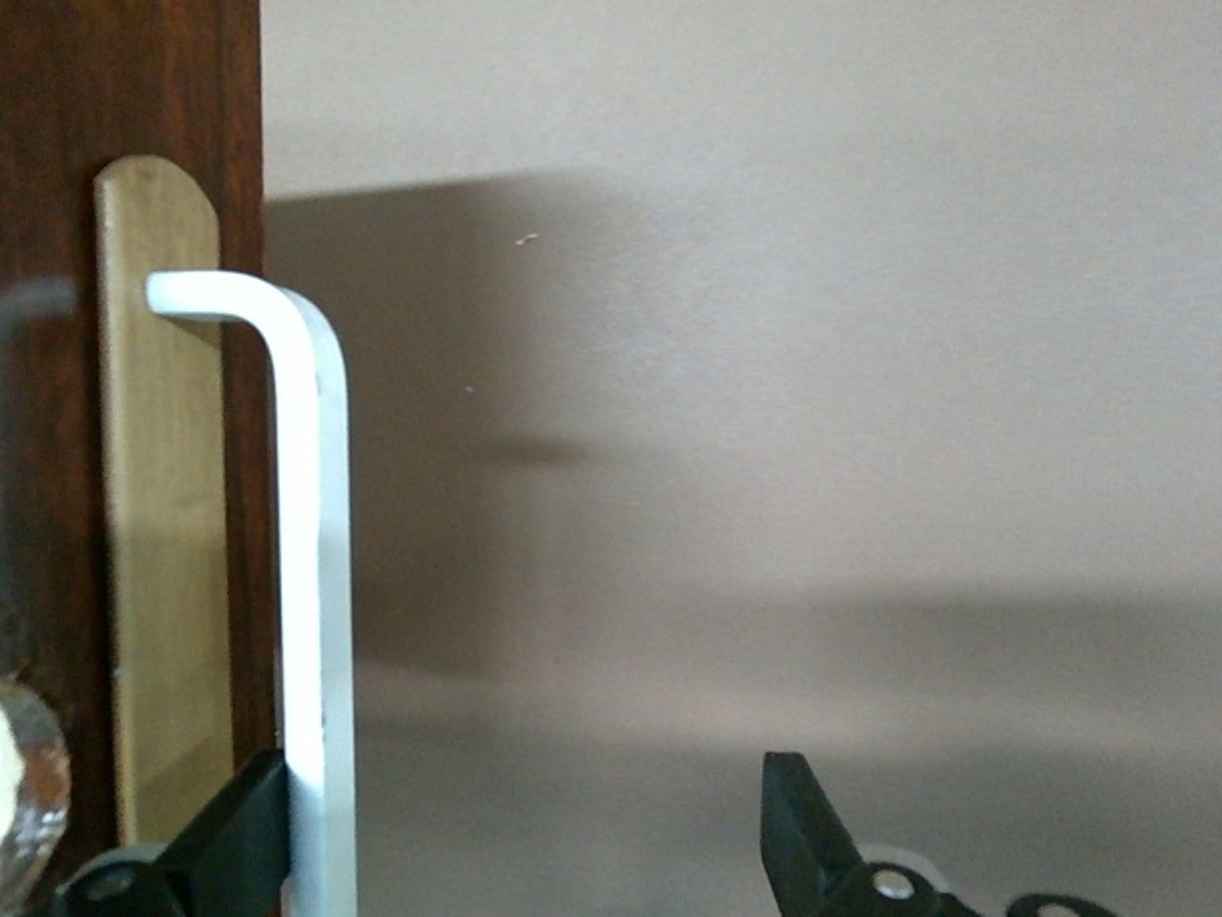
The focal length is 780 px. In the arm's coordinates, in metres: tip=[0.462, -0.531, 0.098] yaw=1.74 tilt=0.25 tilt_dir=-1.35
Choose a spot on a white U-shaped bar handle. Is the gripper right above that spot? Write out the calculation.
White U-shaped bar handle: at (300, 336)
Where the gripper would land: (632, 623)
Offset right in the image ≈ -0.027 m
Offset up in the image ≈ 0.089 m
Image right, in the arm's axes = (cos(yaw), sin(yaw)) = (cos(1.74), sin(1.74)) = (-0.168, 0.986)
Image up, in the arm's axes = (-sin(yaw), cos(yaw)) = (-0.986, -0.168)
Move = offset right × image right + offset up × image up = -0.027 × (-0.168, 0.986) + 0.089 × (-0.986, -0.168) = (-0.083, -0.042) m
New position = tip + move = (0.462, -0.531) + (-0.083, -0.042) = (0.379, -0.573) m
Length of the move = √((-0.083)² + (-0.042)²) = 0.093 m
Lined up (within 0.02 m)? 0.093 ≥ 0.02, so no
